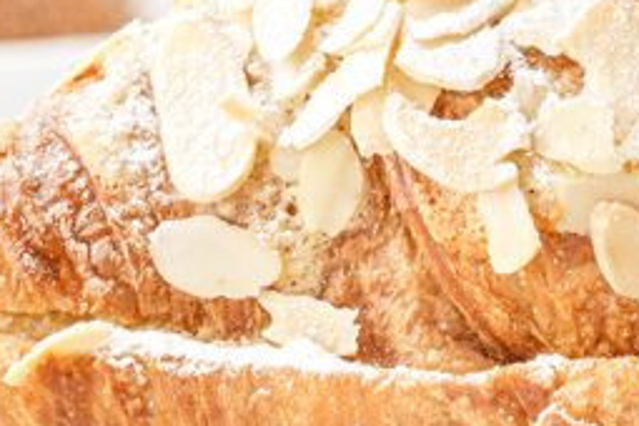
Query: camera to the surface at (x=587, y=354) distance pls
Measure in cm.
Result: ~43.1 centimeters
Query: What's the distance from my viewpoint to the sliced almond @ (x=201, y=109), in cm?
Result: ~44.7 centimeters
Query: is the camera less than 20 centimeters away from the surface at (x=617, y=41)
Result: no
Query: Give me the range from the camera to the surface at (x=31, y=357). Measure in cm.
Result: ~43.1 centimeters
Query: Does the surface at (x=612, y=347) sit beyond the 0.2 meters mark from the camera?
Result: yes
